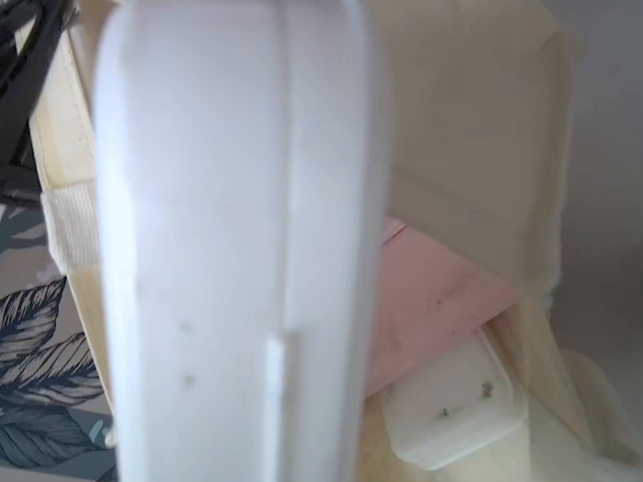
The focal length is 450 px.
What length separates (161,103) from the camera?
4.4 centimetres

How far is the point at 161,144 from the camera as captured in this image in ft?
0.14

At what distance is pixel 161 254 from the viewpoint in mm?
45

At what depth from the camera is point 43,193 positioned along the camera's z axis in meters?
0.20

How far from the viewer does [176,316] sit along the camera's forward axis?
0.05 meters

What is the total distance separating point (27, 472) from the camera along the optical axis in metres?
0.50

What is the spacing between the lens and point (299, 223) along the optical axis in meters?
0.05

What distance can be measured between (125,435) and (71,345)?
632 millimetres

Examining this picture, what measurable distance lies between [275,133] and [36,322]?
641 mm

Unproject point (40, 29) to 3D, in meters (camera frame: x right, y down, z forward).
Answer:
(-0.129, -0.091, 0.192)

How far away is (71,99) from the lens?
201 millimetres

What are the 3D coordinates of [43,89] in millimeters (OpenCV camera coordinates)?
(-134, -69, 200)

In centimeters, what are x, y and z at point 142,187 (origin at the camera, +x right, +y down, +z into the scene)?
(-1.8, -0.5, 4.4)

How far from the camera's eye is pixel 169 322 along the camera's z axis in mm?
47
